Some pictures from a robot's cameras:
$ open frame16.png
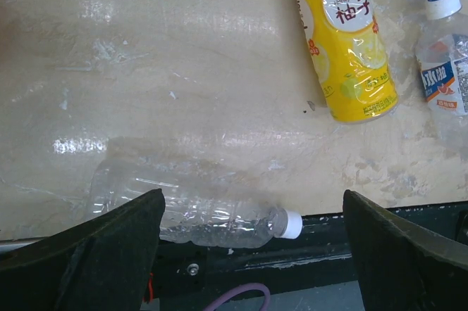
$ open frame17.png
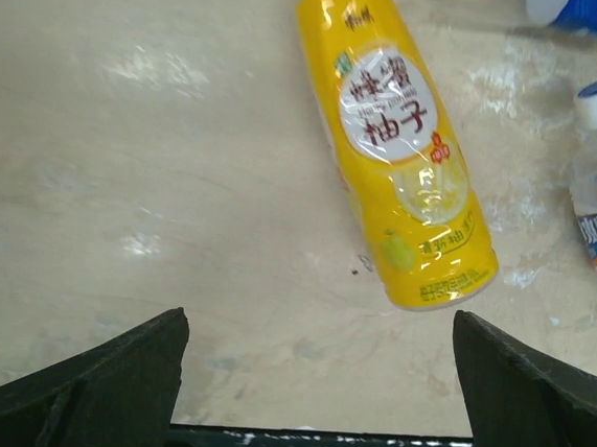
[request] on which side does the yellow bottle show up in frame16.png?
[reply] Right
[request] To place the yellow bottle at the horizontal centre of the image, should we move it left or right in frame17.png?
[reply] Left
